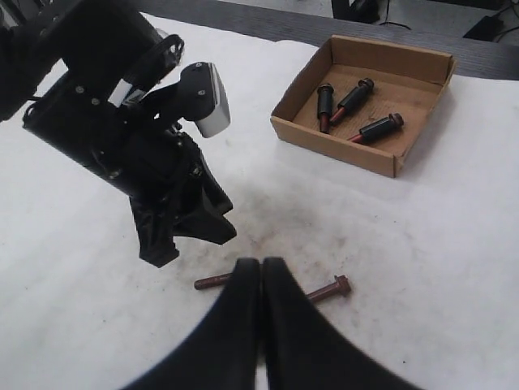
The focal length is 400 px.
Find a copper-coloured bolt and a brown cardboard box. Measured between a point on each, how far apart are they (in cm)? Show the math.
Copper-coloured bolt: pixel (341, 288), depth ≈ 36.2 cm
Brown cardboard box: pixel (411, 76), depth ≈ 49.4 cm
Offset in the image plane ≈ 25.0 cm
Depth offset = 49.4 - 36.2 = 13.2 cm
Total distance = √(offset in the image plane² + depth offset²) = √(25.0² + 13.2²) = 28.3 cm
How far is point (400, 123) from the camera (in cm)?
44.4
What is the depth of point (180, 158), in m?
0.312
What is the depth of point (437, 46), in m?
0.521
